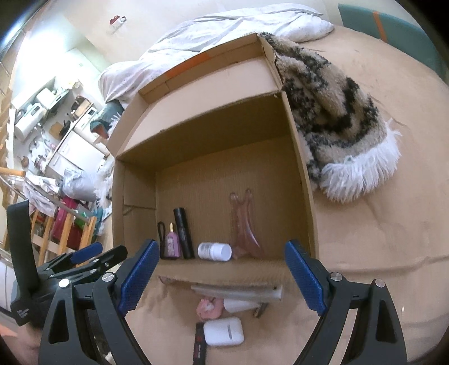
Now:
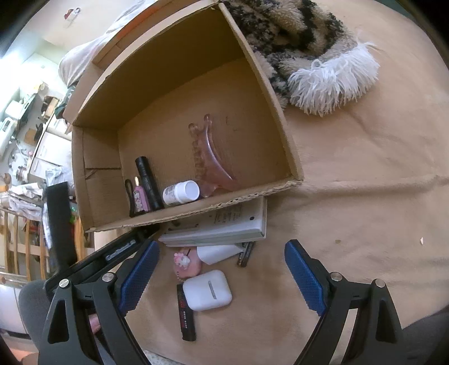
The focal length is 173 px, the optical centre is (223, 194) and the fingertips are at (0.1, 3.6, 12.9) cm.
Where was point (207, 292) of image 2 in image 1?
[224, 332]
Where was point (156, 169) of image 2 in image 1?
[192, 222]
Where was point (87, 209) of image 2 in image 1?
[121, 243]
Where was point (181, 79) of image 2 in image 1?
[227, 145]
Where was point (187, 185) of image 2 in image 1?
[223, 248]
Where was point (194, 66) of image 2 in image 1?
[242, 138]
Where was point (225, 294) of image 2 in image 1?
[238, 336]
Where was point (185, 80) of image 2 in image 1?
[231, 147]
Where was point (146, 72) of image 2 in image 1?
[199, 135]
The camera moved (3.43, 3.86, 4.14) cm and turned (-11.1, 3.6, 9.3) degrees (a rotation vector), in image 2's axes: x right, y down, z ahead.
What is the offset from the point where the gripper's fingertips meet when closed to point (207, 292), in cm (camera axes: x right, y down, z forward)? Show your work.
Same point in image 1: (224, 332)
Lens distortion: too large to triangulate
Depth ≈ 16.3 cm
Right of the camera ≈ -1.7 cm
Down from the camera ≈ 10.4 cm
From the fingertips = (right, down, depth) - fingertips = (-1.7, 10.4, 16.3) - (0.1, 3.6, 12.9) = (-1.8, 6.8, 3.4) cm
Would the fingertips close on that exact spot? no
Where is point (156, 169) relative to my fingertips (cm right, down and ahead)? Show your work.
Same point in image 1: (192, 222)
Lens distortion: too large to triangulate
Depth ≈ 24.4 cm
Right of the camera ≈ -10.0 cm
Down from the camera ≈ -3.8 cm
From the fingertips = (right, down, depth) - fingertips = (-10.0, -3.8, 24.4) - (0.1, 3.6, 12.9) = (-10.1, -7.4, 11.5) cm
Would the fingertips close on that exact spot? no
